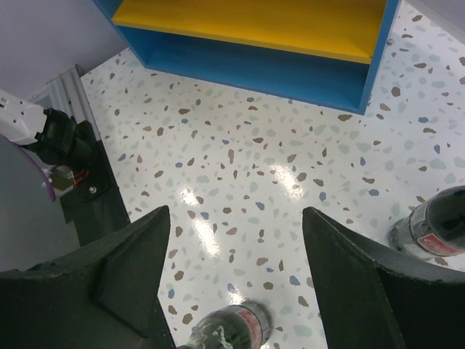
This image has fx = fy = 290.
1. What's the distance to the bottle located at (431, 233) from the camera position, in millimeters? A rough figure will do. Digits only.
281
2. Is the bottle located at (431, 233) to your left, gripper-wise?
nope
